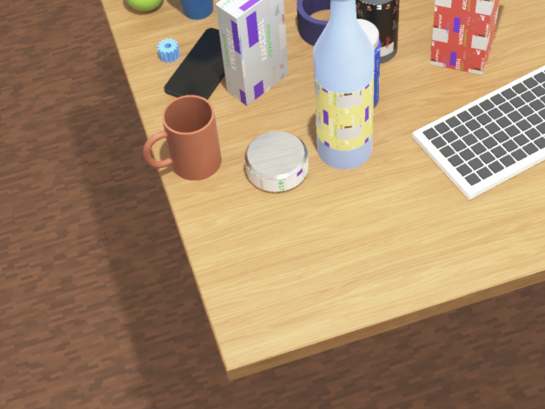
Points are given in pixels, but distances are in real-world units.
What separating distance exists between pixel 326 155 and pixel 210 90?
21.5 cm

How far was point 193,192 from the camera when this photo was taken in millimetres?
1442

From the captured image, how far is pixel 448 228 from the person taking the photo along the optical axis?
1381 millimetres

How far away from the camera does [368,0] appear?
1.470m

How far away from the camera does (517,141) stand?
1.439 m

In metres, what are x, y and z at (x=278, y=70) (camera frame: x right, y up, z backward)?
(0.009, 0.194, -1.538)

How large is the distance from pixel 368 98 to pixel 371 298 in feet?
0.835

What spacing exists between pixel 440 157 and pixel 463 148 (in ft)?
0.116

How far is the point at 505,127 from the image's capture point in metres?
1.459

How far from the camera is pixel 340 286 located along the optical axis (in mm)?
1337

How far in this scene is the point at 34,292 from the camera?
97.75 inches

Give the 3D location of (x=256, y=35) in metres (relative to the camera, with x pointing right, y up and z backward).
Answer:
(-0.021, 0.230, -1.450)

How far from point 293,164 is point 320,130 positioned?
0.188 ft

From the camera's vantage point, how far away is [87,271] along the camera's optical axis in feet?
8.238

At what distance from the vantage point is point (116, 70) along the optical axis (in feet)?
9.537

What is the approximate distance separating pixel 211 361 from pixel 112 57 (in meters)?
1.002

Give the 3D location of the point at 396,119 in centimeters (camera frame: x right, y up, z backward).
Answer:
(17.5, 11.9, -149.8)
